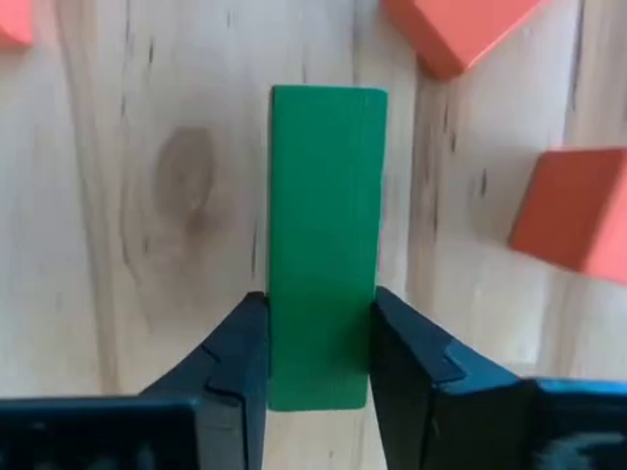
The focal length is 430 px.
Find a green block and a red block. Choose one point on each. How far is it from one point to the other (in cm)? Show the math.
Green block: at (325, 118), depth ≈ 9.4 cm
Red block: at (598, 222), depth ≈ 10.1 cm
Offset in the image plane ≈ 7.0 cm
Depth offset = 10.1 − 9.4 = 0.7 cm
Distance = √(offset in the image plane² + depth offset²) = √(7.0² + 0.7²) = 7.0 cm
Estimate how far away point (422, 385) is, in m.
0.06
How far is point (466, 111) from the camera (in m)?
0.12
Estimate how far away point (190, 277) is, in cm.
13.1
